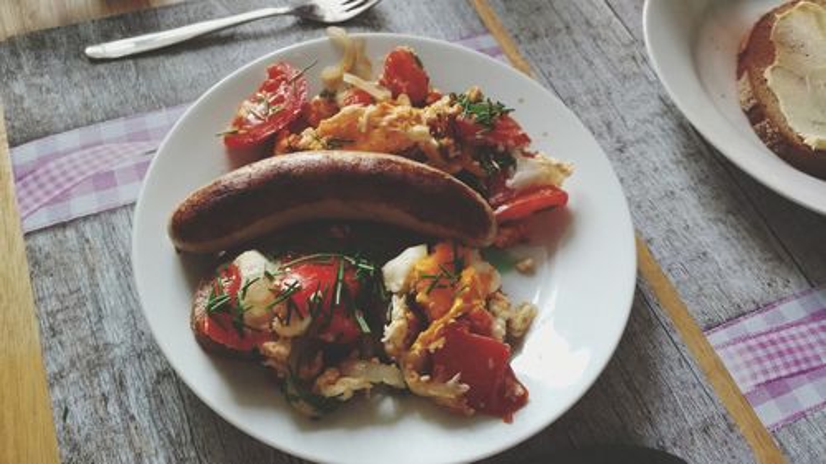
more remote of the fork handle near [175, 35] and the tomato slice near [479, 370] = the fork handle
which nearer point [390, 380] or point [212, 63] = point [390, 380]
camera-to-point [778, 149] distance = 65.1 cm
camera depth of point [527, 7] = 74.0 cm
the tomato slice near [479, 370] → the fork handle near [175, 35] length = 29.5 cm
